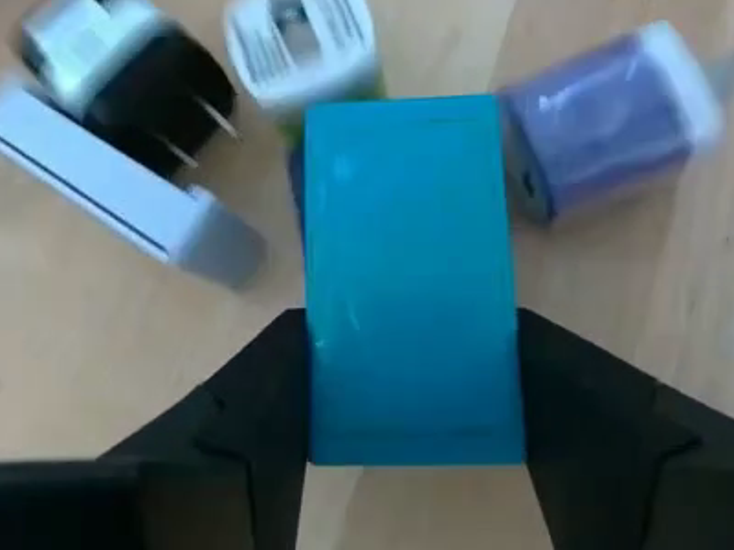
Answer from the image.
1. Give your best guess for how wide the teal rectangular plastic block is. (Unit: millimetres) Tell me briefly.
35 mm
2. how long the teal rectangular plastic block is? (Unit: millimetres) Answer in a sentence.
I make the teal rectangular plastic block about 63 mm.
